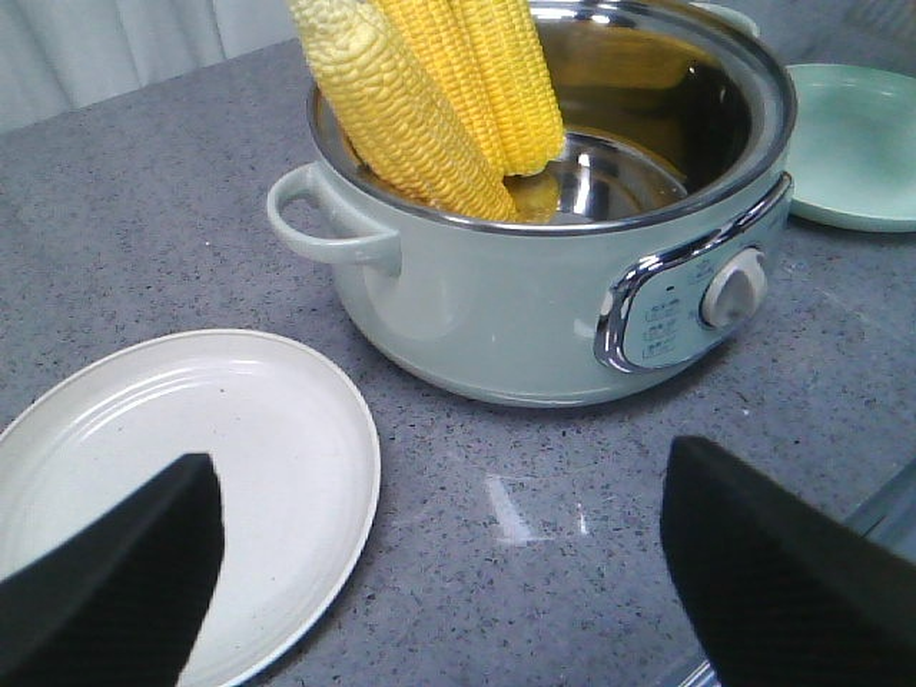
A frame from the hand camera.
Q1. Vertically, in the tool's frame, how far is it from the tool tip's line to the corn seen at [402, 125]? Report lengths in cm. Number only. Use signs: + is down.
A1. -3.5

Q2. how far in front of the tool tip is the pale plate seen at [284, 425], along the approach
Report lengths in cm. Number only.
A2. 22.9

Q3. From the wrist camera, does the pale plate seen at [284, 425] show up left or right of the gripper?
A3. left

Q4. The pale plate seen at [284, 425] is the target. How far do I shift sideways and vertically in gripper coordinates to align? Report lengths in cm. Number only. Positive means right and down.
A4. [-8.1, 12.3]

